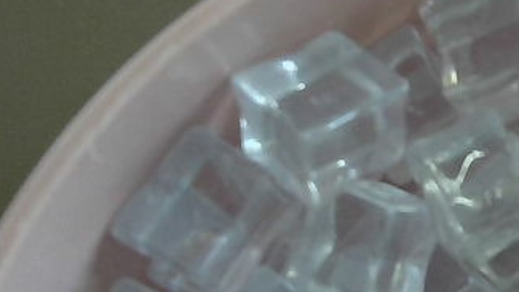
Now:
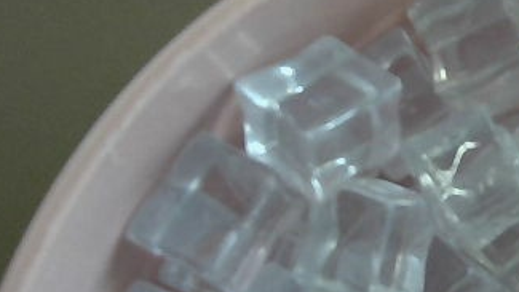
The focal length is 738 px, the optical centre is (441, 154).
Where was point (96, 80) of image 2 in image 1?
[70, 90]
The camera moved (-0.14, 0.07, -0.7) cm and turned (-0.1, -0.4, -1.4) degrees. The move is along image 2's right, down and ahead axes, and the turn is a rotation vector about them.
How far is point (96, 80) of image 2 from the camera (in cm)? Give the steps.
Same point in image 1: (70, 90)
Lens distortion: small
Corrected for the turn = (70, 90) rotated by (0.1, 0.4, 1.4) degrees = (78, 80)
Shift in x = 78 − 96 = -18 px
Pixels from centre = 78 − 441 = -363 px
Depth = (focal length × move right − pixels from centre × move ahead) ÷ shift = (738 × (-0.14) − (-363) × (-0.7)) ÷ (-18) = (-103.32 − 254.1) ÷ (-18) = -357.42 ÷ (-18) = 19.9 cm
